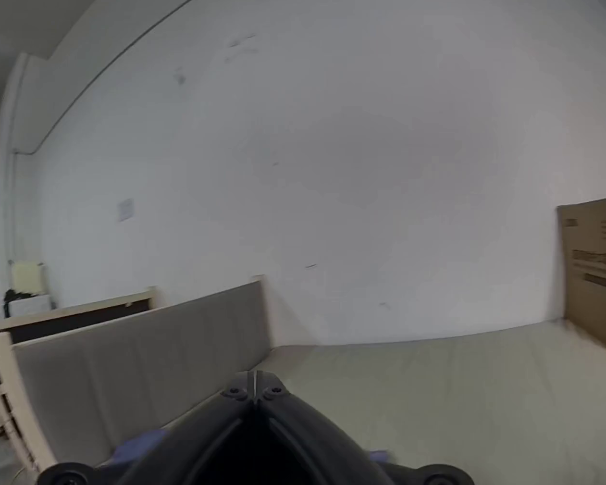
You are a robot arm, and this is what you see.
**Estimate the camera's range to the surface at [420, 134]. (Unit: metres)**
roughly 1.14 metres

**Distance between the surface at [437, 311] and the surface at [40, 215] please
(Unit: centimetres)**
roughly 445 centimetres

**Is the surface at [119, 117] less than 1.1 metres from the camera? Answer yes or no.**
no

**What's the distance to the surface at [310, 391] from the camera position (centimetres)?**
roughly 82 centimetres

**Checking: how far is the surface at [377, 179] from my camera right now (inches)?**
roughly 48 inches

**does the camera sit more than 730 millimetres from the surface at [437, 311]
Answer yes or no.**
yes

